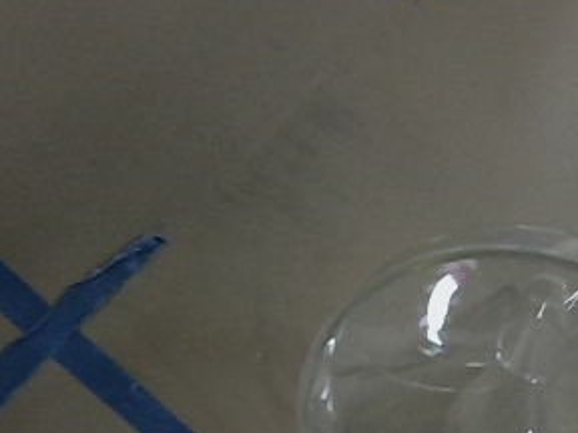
- camera to the spot at pixel (382, 157) distance pls
Use centimetres.
- about 30.9 cm
- camera to the spot at pixel (400, 27) distance pls
Use centimetres.
- about 33.0 cm
- camera to the spot at pixel (544, 47) distance pls
Use centimetres.
- about 35.6 cm
- camera to the spot at pixel (163, 349) distance pls
Use centimetres.
- about 25.9 cm
